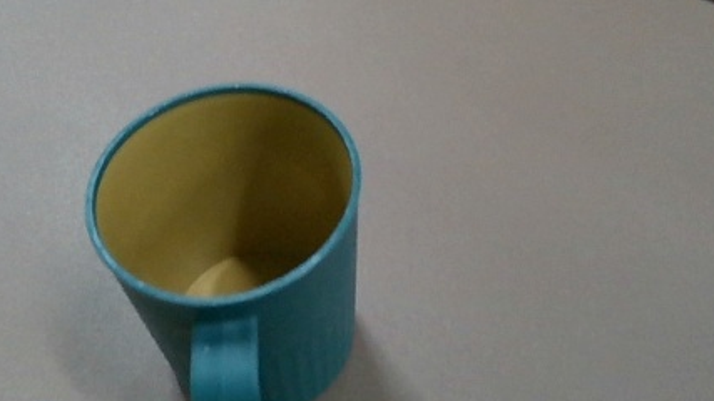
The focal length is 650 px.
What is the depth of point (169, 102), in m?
0.210
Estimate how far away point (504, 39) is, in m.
0.356
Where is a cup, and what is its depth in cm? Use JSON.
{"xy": [233, 258], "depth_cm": 28.0}
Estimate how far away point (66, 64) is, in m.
0.388
